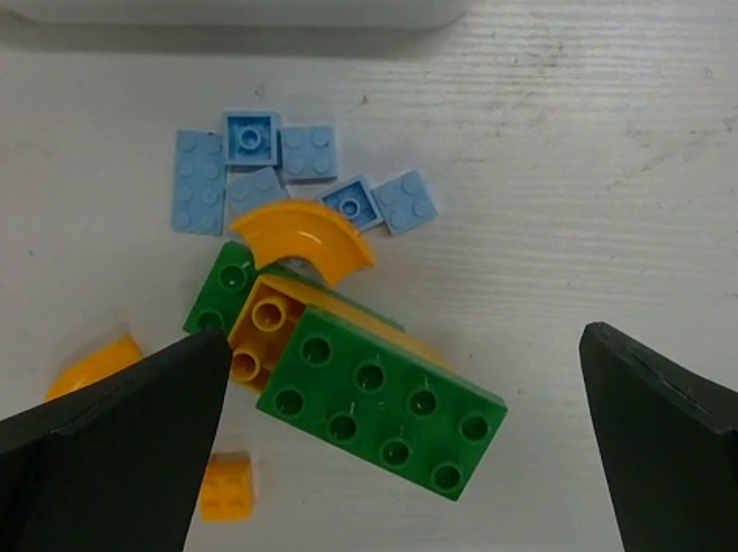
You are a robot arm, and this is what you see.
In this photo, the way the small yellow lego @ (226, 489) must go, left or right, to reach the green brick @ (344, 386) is right.
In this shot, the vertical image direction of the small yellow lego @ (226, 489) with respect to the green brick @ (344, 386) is down.
